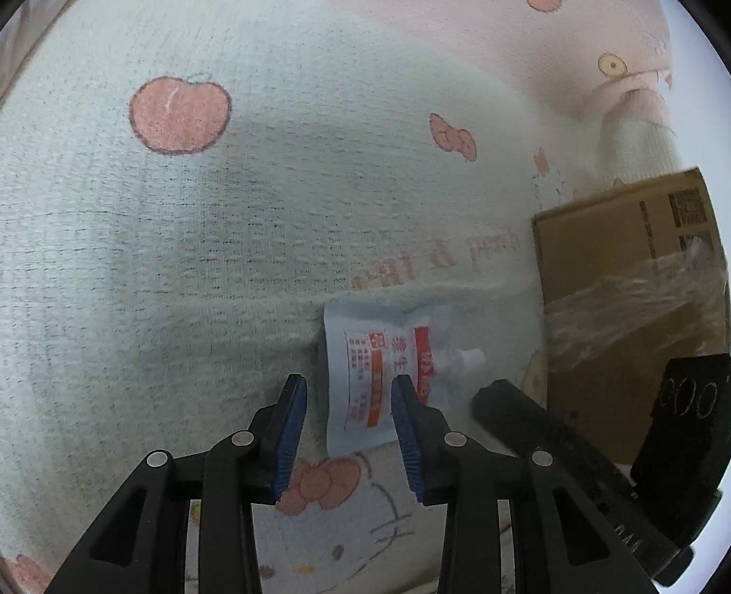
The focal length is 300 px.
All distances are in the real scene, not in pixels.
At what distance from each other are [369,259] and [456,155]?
0.444 ft

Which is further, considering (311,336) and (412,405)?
(311,336)

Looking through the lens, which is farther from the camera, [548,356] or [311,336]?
[548,356]

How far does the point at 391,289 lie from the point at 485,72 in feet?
1.130

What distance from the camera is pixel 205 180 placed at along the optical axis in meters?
0.131

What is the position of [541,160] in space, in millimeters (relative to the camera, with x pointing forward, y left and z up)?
(304, -228, 178)

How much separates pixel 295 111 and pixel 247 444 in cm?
18.3

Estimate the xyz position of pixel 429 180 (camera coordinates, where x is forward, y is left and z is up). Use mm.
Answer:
(206, -48, 87)

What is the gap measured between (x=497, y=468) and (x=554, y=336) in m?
0.261

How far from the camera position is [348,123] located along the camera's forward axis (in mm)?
177

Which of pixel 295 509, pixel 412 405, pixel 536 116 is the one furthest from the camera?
pixel 536 116

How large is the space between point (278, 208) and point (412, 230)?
8.9 centimetres

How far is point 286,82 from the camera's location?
15.6 cm

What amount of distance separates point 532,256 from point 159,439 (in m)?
0.334

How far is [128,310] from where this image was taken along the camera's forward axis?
4.27 inches

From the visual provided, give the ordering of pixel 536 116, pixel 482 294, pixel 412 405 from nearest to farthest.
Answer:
pixel 412 405
pixel 482 294
pixel 536 116

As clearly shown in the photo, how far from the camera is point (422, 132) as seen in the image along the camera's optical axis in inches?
8.22

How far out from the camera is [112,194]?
105mm

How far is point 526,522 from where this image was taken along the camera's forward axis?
5.1 centimetres

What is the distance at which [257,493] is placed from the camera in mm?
62

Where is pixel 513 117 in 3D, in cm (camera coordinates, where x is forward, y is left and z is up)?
(28.7, -18.6, 22.5)

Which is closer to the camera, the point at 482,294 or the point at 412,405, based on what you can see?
the point at 412,405

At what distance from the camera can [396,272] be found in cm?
18.1
